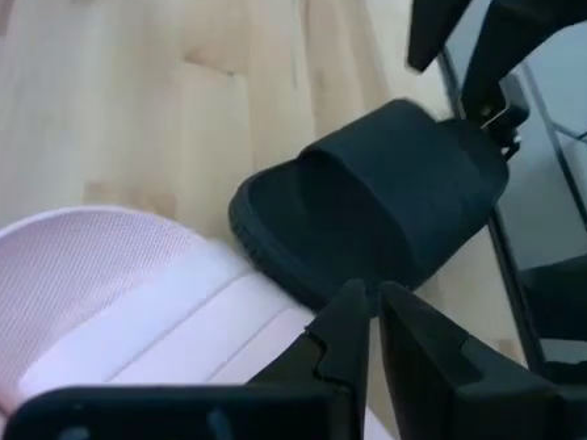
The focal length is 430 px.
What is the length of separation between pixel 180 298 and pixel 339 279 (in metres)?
0.068

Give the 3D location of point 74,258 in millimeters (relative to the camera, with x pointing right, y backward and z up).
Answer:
(-86, -177, -15)

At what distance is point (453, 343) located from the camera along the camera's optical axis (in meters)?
0.068

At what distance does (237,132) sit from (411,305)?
0.207 m

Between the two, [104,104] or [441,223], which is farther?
[104,104]

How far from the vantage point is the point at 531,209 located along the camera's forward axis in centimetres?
177.9

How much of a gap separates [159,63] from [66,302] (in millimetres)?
160

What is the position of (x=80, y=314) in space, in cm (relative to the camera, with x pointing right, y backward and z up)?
(-8.2, -17.3, -3.7)

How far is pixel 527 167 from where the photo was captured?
1899mm

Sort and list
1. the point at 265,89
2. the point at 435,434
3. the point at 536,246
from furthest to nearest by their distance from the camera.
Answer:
1. the point at 536,246
2. the point at 265,89
3. the point at 435,434

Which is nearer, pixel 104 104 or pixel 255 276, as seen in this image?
pixel 255 276

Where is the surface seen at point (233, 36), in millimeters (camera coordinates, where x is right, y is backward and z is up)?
(-41, -304, 129)

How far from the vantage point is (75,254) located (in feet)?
0.582

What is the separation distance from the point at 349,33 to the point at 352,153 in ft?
0.655

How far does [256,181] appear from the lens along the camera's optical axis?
0.661 ft

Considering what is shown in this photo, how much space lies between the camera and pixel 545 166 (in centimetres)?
196.9

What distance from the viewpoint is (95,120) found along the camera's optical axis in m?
0.238

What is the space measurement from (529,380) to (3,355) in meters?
0.173

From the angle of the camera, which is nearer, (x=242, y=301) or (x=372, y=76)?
(x=242, y=301)

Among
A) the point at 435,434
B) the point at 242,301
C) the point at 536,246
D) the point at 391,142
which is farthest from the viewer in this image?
the point at 536,246

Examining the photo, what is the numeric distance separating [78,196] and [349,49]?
23.9 cm

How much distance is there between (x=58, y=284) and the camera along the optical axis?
0.173m

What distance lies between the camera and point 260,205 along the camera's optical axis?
195mm
